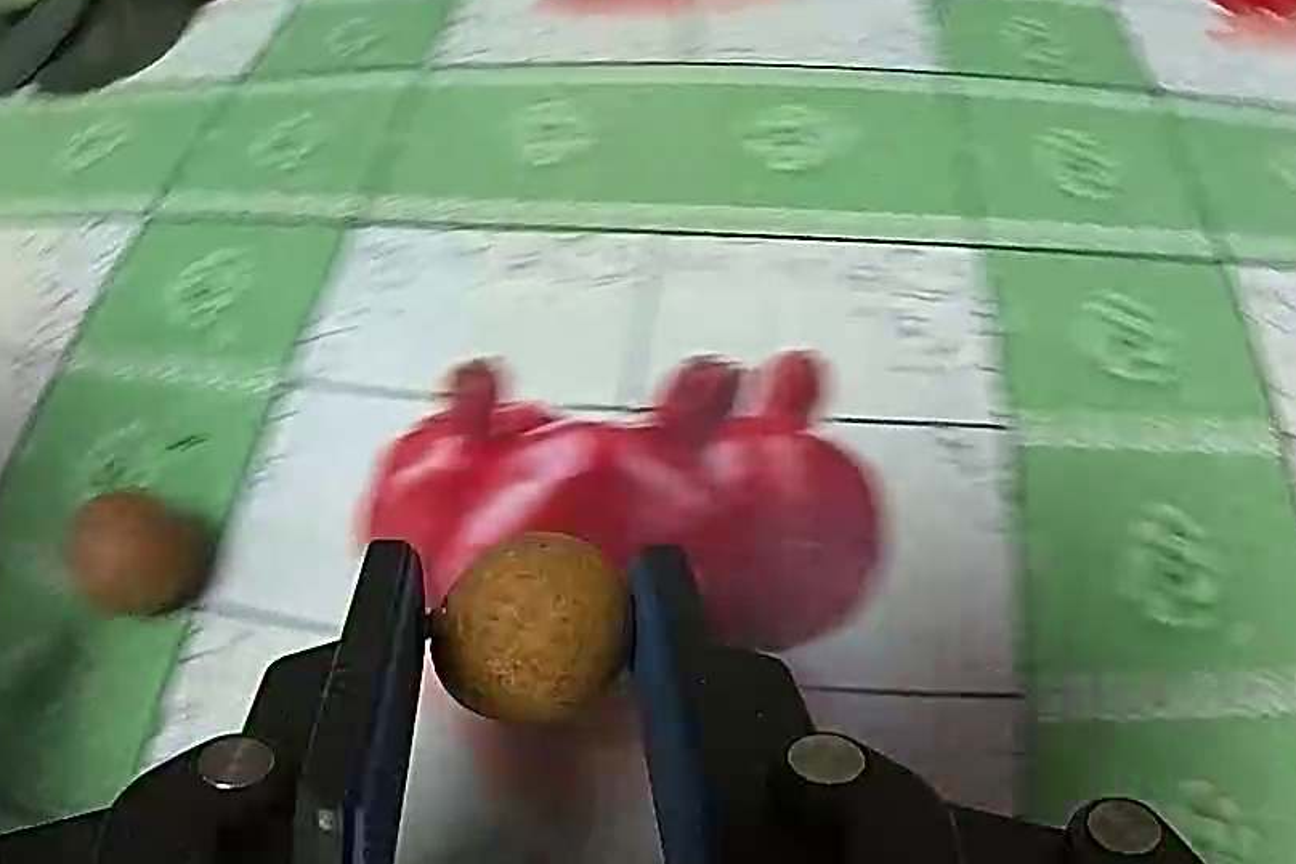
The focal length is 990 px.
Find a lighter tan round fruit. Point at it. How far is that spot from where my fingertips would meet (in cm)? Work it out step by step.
Where the fingertips would meet: pixel (515, 597), depth ≈ 12.9 cm
Lighter tan round fruit: pixel (530, 635), depth ≈ 10.9 cm
Forward = object depth - fingertip depth = 10.9 - 12.9 = -2.0 cm
Right of the fingertips ≈ 0.2 cm
Down from the fingertips ≈ -0.1 cm
Total distance = √(forward² + right² + down²) = √((-2.0)² + 0.2² + (-0.1)²) = 2.0 cm
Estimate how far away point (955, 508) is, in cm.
15.0
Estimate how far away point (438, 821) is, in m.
0.132
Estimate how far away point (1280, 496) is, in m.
0.134
